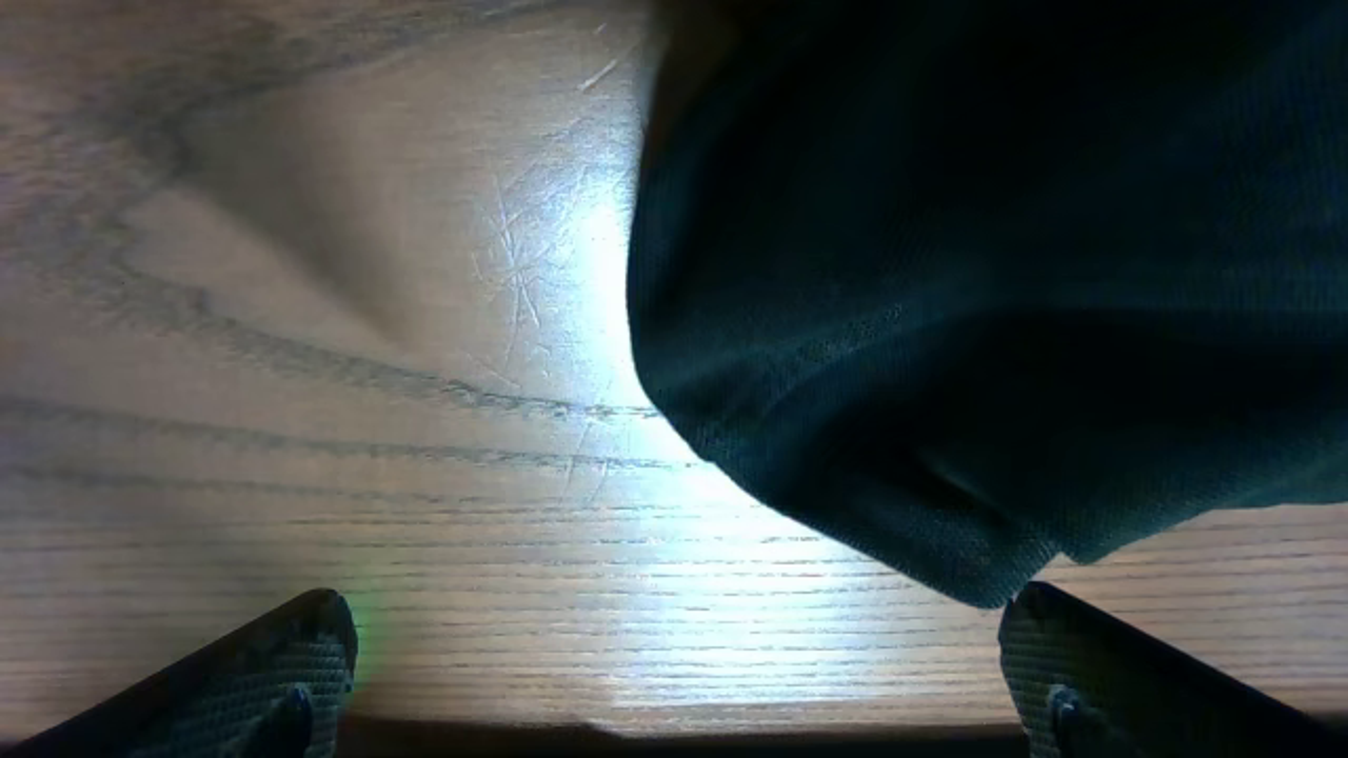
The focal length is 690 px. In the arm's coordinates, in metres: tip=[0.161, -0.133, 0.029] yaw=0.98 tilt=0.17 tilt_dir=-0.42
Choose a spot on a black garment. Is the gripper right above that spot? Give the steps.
Black garment: at (990, 272)
Where the gripper would land: (669, 443)
Error right in the image: about 0.049 m
Error up in the image: about 0.036 m
Image right, in the arm's axes = (cos(yaw), sin(yaw)) = (cos(0.98), sin(0.98)) = (0.557, 0.830)
Image up, in the arm's axes = (-sin(yaw), cos(yaw)) = (-0.830, 0.557)
Move = error right * image right + error up * image up = 0.049 * (0.557, 0.830) + 0.036 * (-0.830, 0.557) = (-0.003, 0.061) m
Goal = tip + move = (0.161, -0.133) + (-0.003, 0.061) = (0.158, -0.072) m
Distance to move = sqrt((-0.003)^2 + 0.061^2) = 0.061 m
Lined up (within 0.02 m)? 0.061 >= 0.02, so no
